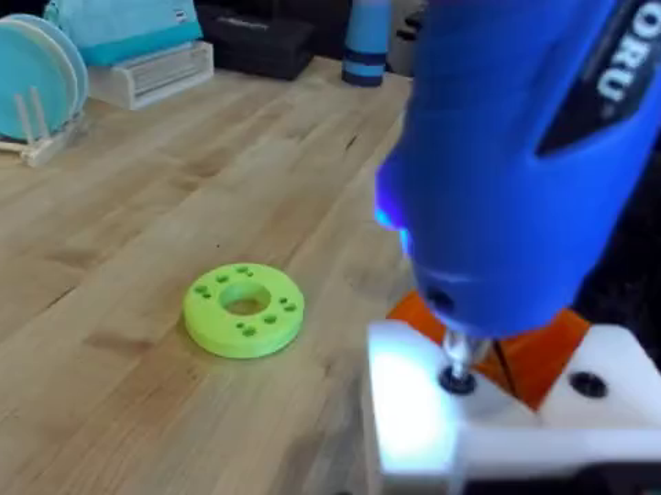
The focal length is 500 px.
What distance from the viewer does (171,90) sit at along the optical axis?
73.7 centimetres

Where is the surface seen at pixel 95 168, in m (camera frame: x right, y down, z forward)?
(-0.251, -0.085, 0.548)

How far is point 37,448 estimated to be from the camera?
0.290 metres

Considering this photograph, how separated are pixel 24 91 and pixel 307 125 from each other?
333mm

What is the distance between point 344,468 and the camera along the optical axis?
0.298 meters

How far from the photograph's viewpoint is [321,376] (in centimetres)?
35.3

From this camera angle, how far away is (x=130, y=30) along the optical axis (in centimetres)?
66.5

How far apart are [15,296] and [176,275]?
0.115m

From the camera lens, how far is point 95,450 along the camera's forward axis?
11.55 inches

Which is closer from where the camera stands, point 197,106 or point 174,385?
point 174,385

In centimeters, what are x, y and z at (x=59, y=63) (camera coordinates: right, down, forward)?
(-28.1, -19.1, 53.4)

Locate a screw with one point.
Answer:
(457, 381)

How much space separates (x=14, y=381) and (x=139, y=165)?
0.965 feet

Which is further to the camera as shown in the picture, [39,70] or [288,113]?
[288,113]

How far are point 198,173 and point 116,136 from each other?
133 mm

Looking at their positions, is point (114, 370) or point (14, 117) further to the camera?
point (14, 117)

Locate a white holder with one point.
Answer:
(409, 404)

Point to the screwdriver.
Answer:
(533, 151)

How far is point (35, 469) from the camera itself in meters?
0.281

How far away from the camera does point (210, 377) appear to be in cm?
34.2
